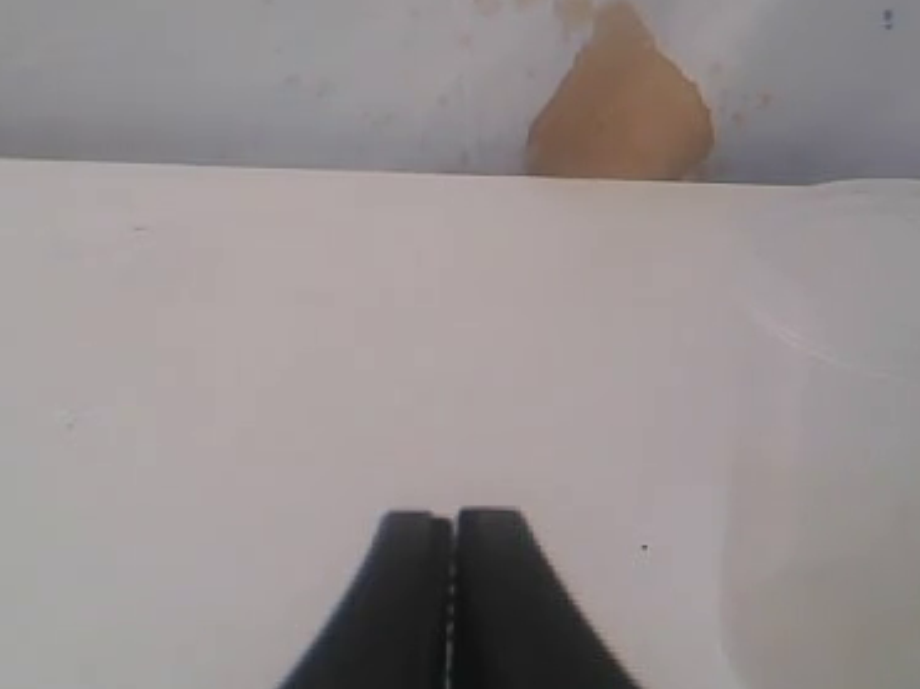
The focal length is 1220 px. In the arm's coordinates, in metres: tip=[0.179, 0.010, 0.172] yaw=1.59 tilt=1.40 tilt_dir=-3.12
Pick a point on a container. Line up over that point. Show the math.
Container: pixel (918, 432)
Going straight down, the gripper lands: below the picture
Gap right in the picture ~ 0.116 m
Gap up in the picture ~ 0.145 m
Picture right, in the arm's axes = (cos(yaw), sin(yaw)) = (cos(1.59), sin(1.59)) = (-0.019, 1.000)
Picture up, in the arm's axes = (-sin(yaw), cos(yaw)) = (-1.000, -0.019)
Move = gap right * picture right + gap up * picture up = 0.116 * (-0.019, 1.000) + 0.145 * (-1.000, -0.019) = (-0.147, 0.113) m
Target = tip + move = (0.179, 0.010) + (-0.147, 0.113) = (0.032, 0.123) m
Distance to move = sqrt((-0.147)**2 + 0.113**2) = 0.185 m
Lined up to begin with (within 0.02 m)? 0.185 >= 0.02, so no
